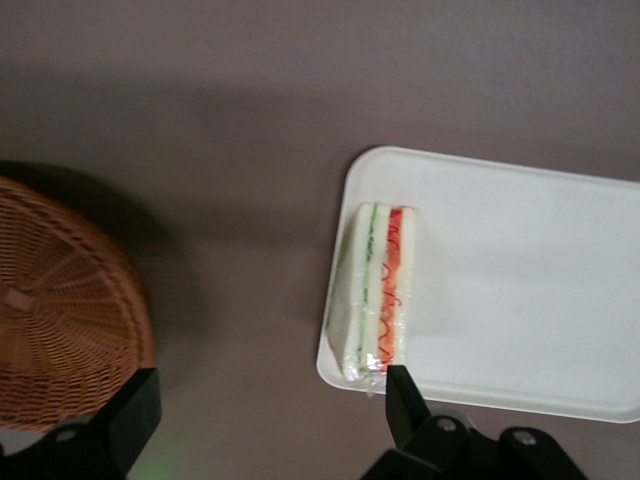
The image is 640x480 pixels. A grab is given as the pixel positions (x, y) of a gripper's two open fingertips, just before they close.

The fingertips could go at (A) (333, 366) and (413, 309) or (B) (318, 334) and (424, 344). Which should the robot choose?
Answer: B

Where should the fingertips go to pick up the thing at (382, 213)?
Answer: [[320, 328], [422, 345]]

